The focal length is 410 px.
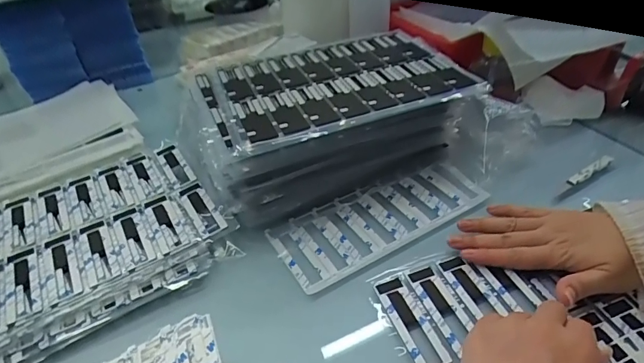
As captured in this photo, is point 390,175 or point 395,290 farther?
point 390,175

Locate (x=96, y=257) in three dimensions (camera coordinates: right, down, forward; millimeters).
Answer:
(-216, 73, 396)

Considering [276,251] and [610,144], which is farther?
[610,144]

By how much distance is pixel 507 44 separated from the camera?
514mm

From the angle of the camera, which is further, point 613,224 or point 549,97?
point 549,97

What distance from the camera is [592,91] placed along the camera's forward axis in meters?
0.57

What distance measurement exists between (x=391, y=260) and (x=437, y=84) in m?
0.20

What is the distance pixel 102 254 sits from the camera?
0.40 metres

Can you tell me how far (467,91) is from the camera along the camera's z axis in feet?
1.46

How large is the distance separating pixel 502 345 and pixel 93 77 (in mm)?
728

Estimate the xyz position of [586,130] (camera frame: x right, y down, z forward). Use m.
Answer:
(0.347, -0.067, 0.545)

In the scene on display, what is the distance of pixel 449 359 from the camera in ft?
1.05

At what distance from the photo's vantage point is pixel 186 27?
1.11 m

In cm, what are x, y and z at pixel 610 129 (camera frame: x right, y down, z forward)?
(38.5, -7.0, 55.4)

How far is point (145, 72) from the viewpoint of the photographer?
2.521ft

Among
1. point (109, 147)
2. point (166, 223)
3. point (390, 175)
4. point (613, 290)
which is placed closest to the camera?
point (613, 290)

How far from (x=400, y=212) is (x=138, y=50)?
58.3 cm

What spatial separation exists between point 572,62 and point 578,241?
29.7 centimetres

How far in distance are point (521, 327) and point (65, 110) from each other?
0.67 m

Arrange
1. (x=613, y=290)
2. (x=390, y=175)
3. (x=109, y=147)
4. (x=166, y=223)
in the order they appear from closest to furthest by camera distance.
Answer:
(x=613, y=290) < (x=166, y=223) < (x=390, y=175) < (x=109, y=147)

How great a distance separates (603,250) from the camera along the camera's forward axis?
345mm

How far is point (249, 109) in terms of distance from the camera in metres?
0.45

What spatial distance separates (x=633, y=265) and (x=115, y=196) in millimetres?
503
